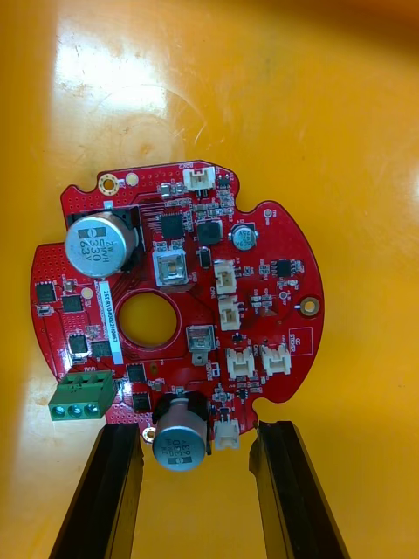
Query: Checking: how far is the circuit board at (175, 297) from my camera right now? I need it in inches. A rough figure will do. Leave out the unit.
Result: 4
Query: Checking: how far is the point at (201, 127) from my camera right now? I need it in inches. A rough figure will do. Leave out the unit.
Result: 4
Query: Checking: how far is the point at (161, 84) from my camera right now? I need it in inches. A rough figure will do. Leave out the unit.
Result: 4
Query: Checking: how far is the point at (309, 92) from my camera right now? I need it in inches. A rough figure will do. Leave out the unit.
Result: 4
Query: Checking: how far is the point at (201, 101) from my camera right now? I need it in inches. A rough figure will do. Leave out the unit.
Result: 4
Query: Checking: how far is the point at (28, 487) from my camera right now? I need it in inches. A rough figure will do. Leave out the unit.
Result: 5
